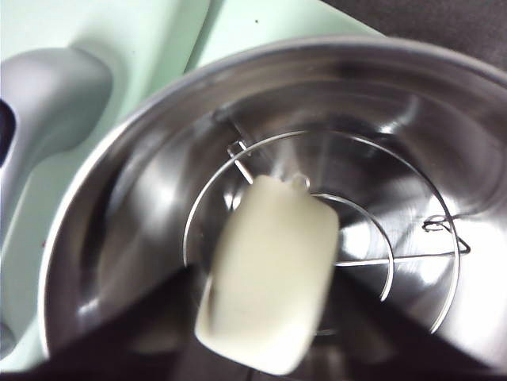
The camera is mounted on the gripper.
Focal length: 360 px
Query: from the fingertips, is the smooth cream bun under 2 inches away
Result: Yes
Query: By how much, and which way, is the steel pot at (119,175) off to the side of the gripper? Answer in inches. Number only. Use signs: + is right.
Result: -1.6
Query: Is the target, the chrome handle, left or right of where the fingers are?
Result: left
Query: how much further does the gripper need to advance to be level with the chrome handle
Answer in inches. Number only.
Result: 0.3
Query: Before grasping, in my camera's picture, do I need to go up or down to point straight at the steel pot?
Result: up
